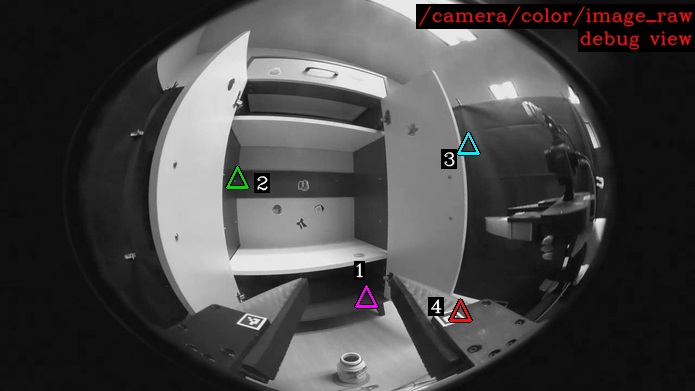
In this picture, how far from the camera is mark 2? 0.560 m
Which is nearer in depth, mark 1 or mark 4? mark 4
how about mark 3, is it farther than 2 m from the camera no
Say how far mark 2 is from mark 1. 0.691 m
